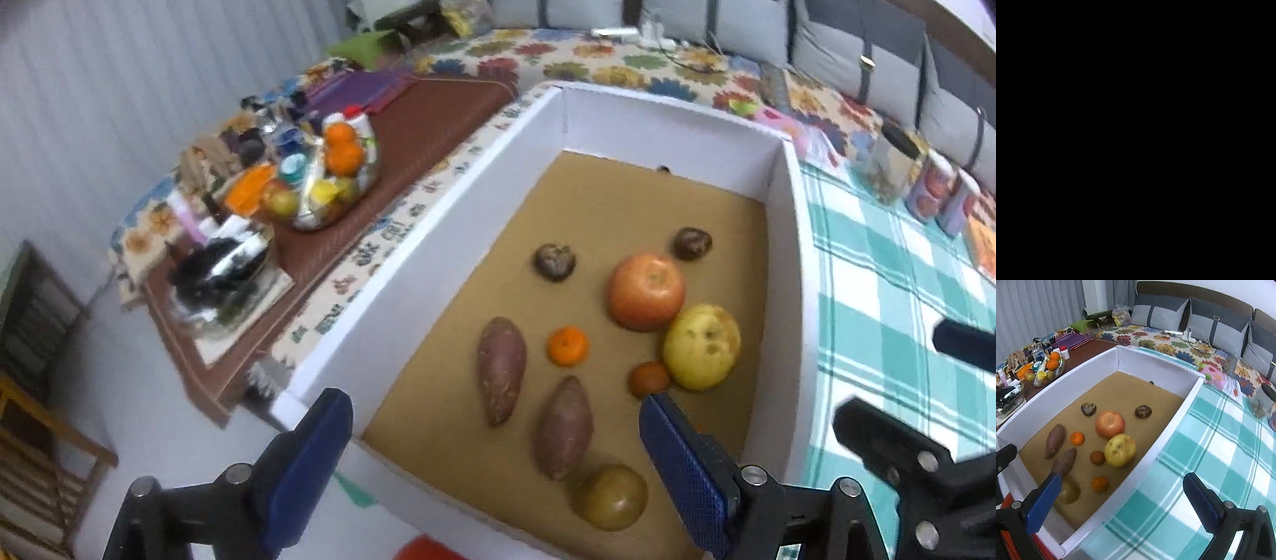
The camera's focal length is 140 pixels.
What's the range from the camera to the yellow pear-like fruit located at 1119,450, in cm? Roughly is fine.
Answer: 26
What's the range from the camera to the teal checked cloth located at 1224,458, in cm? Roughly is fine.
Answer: 30
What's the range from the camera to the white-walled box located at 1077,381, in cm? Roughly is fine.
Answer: 39
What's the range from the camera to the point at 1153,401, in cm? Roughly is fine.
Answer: 41
